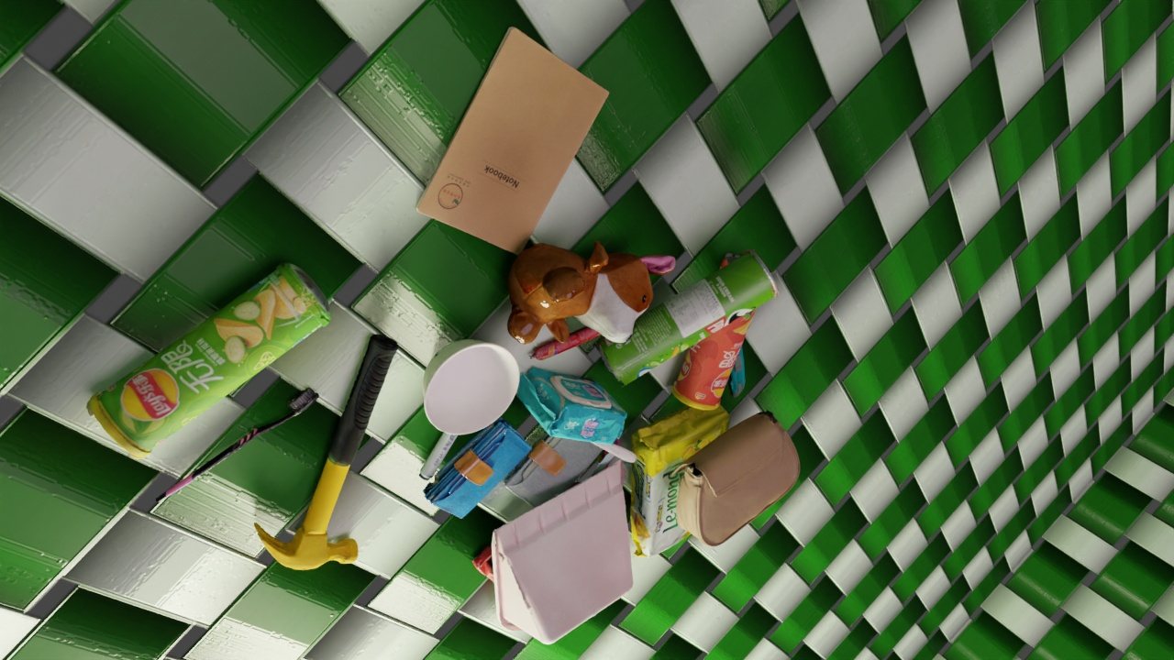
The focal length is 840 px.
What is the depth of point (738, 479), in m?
1.173
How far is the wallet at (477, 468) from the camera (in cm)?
105.7
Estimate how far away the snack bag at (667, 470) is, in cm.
127.8
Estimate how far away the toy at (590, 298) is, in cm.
98.1
